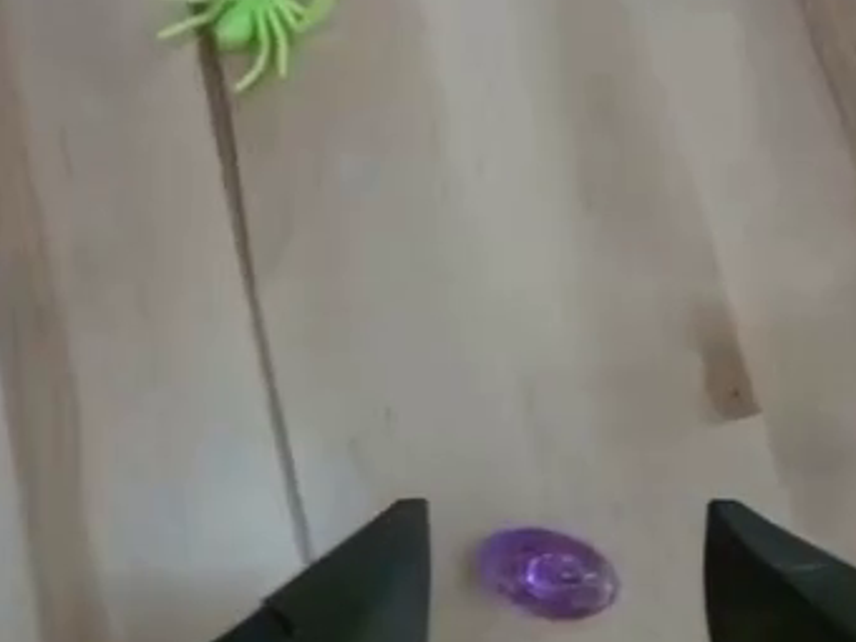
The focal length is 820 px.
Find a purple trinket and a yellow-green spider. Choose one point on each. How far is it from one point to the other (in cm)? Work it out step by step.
Purple trinket: at (542, 567), depth ≈ 14.3 cm
Yellow-green spider: at (255, 18), depth ≈ 15.3 cm
Offset in the image plane ≈ 11.5 cm
Depth offset = 15.3 − 14.3 = 1.0 cm
Distance = √(offset in the image plane² + depth offset²) = √(11.5² + 1.0²) = 11.5 cm
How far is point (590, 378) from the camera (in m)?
0.150
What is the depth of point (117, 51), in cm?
15.1
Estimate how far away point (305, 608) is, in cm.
7.3
